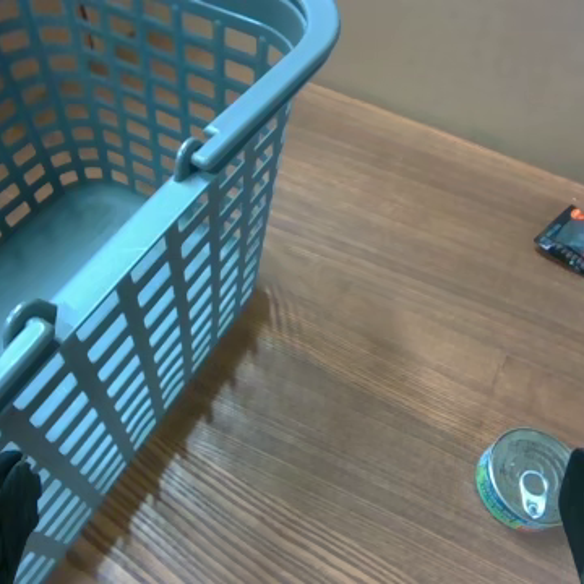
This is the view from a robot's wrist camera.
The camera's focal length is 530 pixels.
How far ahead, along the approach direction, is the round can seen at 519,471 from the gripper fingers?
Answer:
To be level with the round can seen at 519,471, the gripper must still advance 23.3 cm.
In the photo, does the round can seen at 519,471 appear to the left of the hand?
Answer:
no
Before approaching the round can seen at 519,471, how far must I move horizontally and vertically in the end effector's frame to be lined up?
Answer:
In the gripper's frame, pointing the fingers straight at the round can seen at 519,471 calls for a shift of 17.1 cm right and 23.0 cm down.
